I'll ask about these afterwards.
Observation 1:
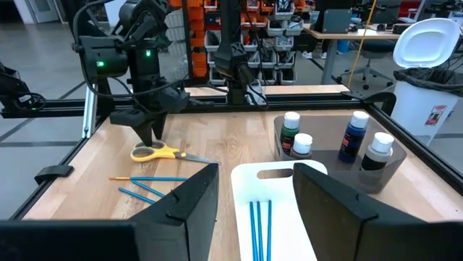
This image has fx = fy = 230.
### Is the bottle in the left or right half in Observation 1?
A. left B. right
B

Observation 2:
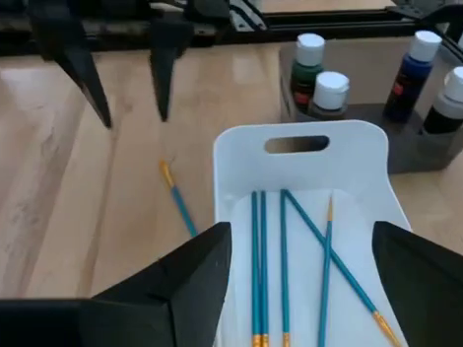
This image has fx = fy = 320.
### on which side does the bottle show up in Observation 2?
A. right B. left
A

